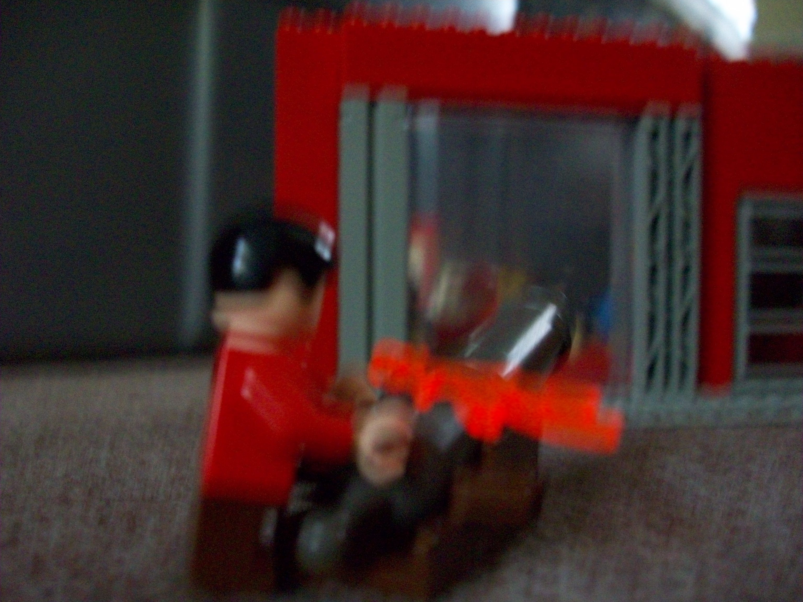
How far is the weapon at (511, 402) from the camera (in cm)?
7.9
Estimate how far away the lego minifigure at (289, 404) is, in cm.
7.8
